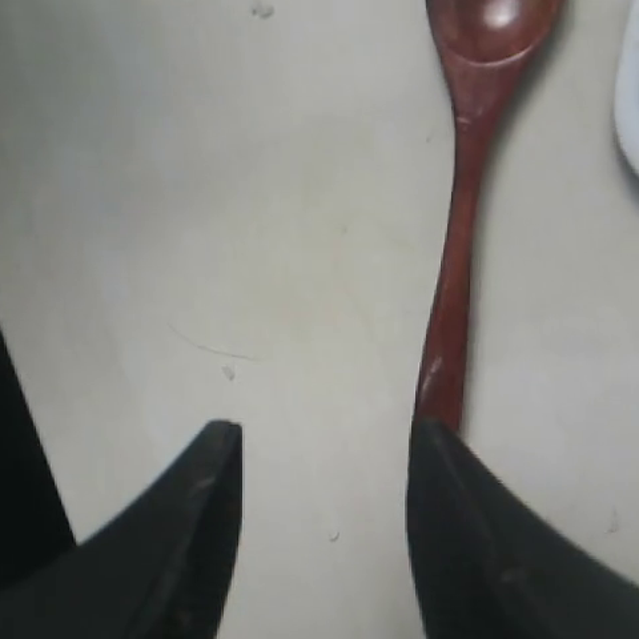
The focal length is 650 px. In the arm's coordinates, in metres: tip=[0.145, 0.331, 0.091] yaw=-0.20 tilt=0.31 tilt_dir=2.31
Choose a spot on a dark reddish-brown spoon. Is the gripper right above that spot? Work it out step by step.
Dark reddish-brown spoon: pixel (487, 39)
Where the gripper would land: (401, 340)
Error right in the image ≈ 0.022 m
Error up in the image ≈ 0.091 m
Image right, in the arm's axes = (cos(yaw), sin(yaw)) = (cos(-0.20), sin(-0.20)) = (0.980, -0.199)
Image up, in the arm's axes = (-sin(yaw), cos(yaw)) = (0.199, 0.980)
Move = error right × image right + error up × image up = 0.022 × (0.980, -0.199) + 0.091 × (0.199, 0.980) = (0.040, 0.085) m
New position = tip + move = (0.145, 0.331) + (0.040, 0.085) = (0.185, 0.416) m
Distance to move = √(0.040² + 0.085²) = 0.094 m
Lined up (within 0.02 m)? 0.094 ≥ 0.02, so no
